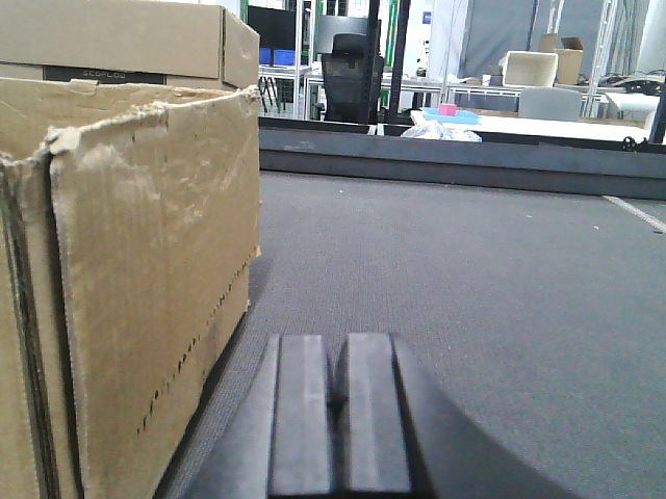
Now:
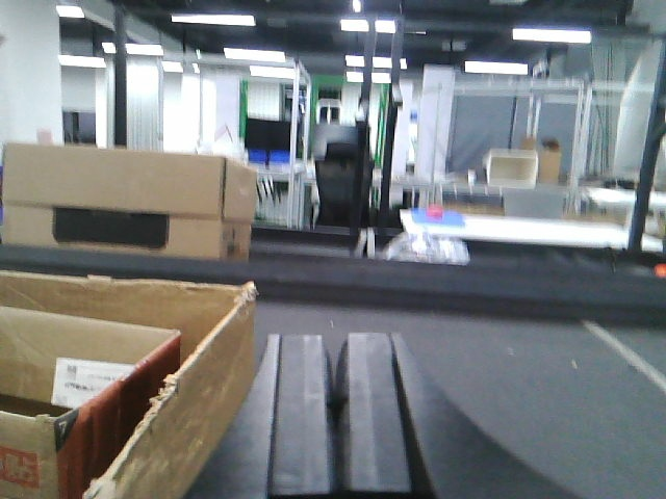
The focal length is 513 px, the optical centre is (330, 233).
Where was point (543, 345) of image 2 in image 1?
[563, 212]
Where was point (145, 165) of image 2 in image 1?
[137, 17]
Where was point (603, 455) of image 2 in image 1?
[629, 298]
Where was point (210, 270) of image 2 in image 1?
hidden
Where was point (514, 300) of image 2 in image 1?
[533, 173]
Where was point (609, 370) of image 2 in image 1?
[633, 232]
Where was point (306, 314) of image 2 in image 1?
[313, 182]
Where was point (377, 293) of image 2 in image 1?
[388, 164]
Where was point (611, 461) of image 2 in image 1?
[638, 302]
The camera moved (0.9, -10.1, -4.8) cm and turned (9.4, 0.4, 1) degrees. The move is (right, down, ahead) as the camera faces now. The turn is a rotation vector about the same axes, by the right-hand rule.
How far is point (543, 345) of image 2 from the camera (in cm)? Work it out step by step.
Same point in image 1: (563, 212)
Lens distortion: small
Corrected for the turn = (563, 212) rotated by (-9.4, -0.4, -1) degrees = (560, 292)
Shift in y = 292 - 345 = -53 px
Pixels from centre = 292 - 233 = 59 px
Depth = (focal length * move down - pixels from centre * move ahead) / shift = (513 * (-10.1) - 59 * (-4.8)) / (-53) = (-5181.3 - (-283.2)) / (-53) = -4898.1 / (-53) = 92.4 cm
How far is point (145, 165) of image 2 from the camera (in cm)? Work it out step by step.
Same point in image 1: (137, 17)
Lens distortion: small
Corrected for the turn = (137, 17) rotated by (-9.4, -0.4, -1) degrees = (140, 113)
Shift in y = 113 - 165 = -52 px
Pixels from centre = 113 - 233 = -120 px
Depth = (focal length * move down - pixels from centre * move ahead) / shift = (513 * (-10.1) - (-120) * (-4.8)) / (-52) = (-5181.3 - 576) / (-52) = -5757.3 / (-52) = 110.7 cm
